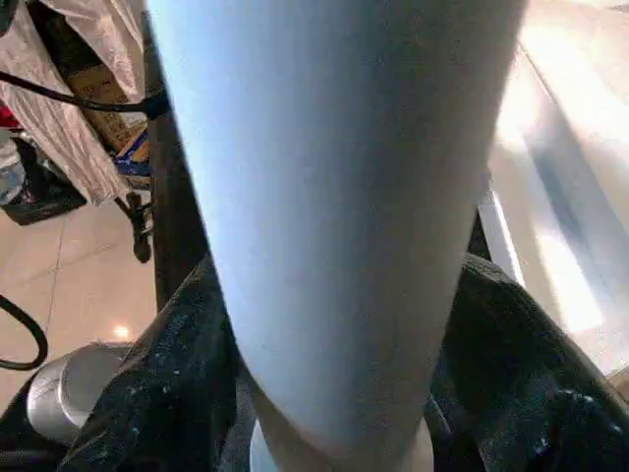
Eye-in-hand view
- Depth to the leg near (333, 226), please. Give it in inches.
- ~2 in.
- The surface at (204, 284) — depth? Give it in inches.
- ~3 in.
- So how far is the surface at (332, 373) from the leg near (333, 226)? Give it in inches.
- ~1 in.
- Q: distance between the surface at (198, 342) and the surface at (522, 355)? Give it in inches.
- ~2 in.
